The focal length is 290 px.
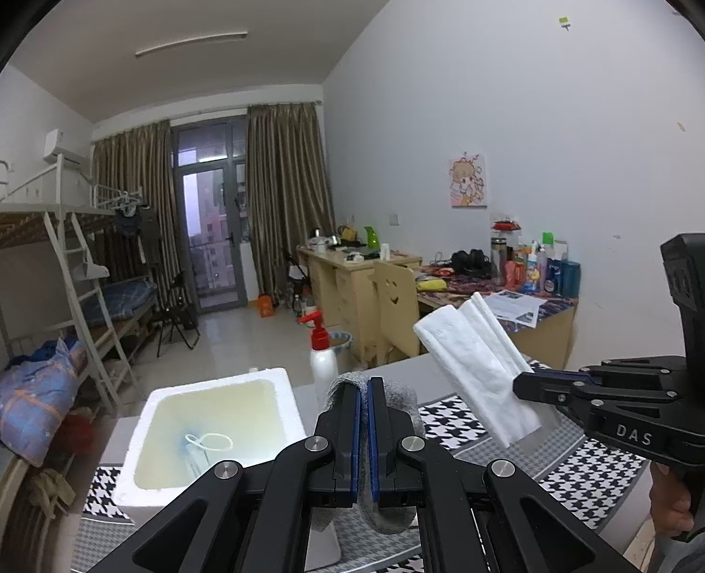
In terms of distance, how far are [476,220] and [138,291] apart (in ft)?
10.88

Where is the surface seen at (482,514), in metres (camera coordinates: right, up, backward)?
(0.035, -0.061, -0.055)

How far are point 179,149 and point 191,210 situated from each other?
2.959 ft

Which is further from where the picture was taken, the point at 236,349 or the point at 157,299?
the point at 157,299

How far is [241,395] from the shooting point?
0.956 ft

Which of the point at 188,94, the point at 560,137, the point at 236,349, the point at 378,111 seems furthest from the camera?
the point at 188,94

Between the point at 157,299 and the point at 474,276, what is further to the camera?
the point at 157,299

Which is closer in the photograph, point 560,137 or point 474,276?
point 560,137

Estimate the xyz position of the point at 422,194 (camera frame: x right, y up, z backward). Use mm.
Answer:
(481, 646, -1925)

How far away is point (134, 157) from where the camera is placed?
2691 millimetres

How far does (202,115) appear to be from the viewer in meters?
3.01

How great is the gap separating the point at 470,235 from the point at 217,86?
3.61 meters

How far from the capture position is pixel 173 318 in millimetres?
2623

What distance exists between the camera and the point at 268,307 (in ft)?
10.81

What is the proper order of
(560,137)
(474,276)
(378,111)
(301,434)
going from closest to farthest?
(301,434) < (560,137) < (474,276) < (378,111)

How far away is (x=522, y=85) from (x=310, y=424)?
5.127 ft

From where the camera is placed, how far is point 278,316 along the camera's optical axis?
3.27 metres

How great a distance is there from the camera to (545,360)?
3.132 ft

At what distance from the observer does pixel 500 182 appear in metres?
1.27

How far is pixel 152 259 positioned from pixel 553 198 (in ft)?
12.22

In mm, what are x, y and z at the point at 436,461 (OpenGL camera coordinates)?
(23, -47, -66)

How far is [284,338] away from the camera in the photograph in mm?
2630

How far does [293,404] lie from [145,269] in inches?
145.55
